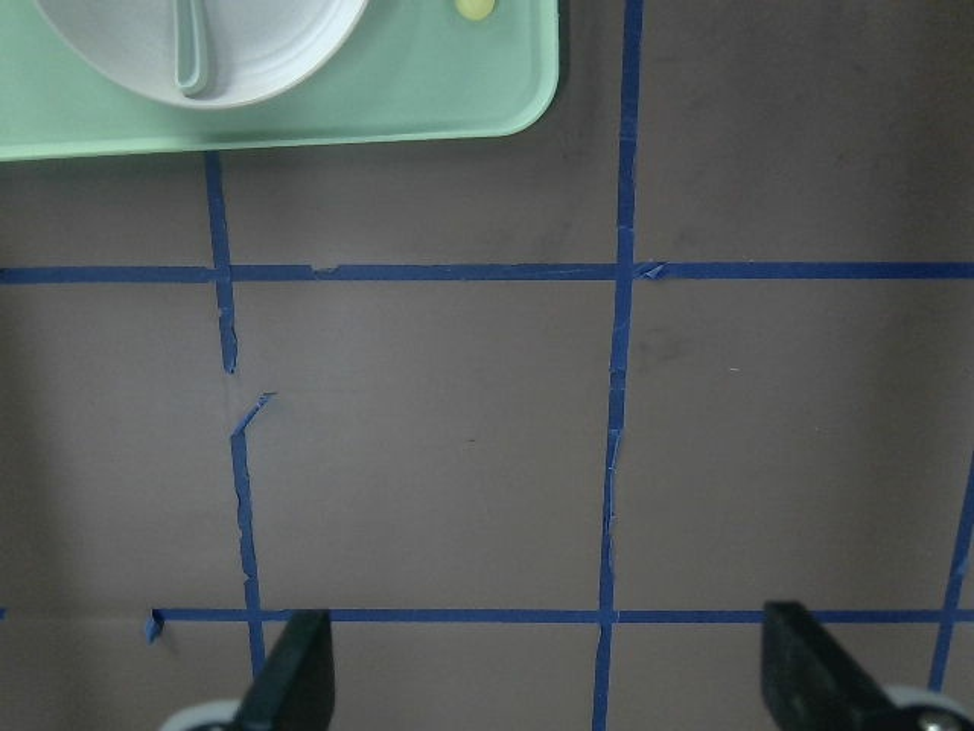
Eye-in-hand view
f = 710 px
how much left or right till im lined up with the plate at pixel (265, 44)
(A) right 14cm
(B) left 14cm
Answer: (B)
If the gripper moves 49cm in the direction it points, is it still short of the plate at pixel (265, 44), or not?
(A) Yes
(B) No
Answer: (B)
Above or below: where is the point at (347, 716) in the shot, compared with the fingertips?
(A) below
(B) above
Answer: (A)
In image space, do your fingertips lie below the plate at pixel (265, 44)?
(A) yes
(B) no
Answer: (A)
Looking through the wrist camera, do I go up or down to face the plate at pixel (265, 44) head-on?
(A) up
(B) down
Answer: (A)
